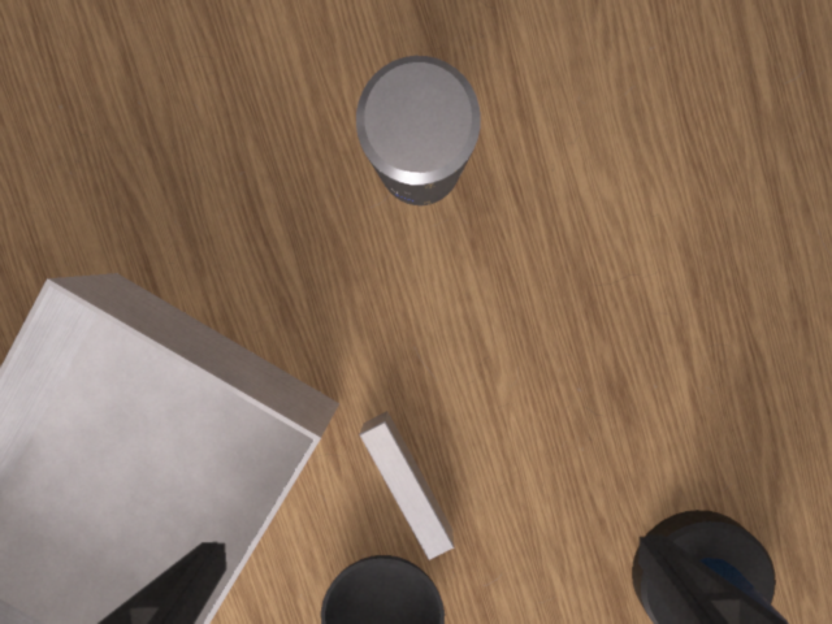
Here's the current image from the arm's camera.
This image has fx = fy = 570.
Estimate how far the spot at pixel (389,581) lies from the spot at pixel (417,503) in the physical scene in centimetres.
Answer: 7.3
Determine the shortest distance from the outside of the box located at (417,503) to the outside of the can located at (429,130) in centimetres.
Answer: 13.9
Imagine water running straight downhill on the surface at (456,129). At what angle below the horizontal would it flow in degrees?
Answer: 0
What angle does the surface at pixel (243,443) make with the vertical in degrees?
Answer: 90
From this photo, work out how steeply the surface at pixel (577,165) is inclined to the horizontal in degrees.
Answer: 0
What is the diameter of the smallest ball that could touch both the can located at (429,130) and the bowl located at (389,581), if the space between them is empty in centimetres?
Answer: 23.0
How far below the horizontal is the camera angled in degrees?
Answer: 84
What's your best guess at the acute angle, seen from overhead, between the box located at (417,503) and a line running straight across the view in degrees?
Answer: 62
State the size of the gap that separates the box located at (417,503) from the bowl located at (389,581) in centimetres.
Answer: 0.9
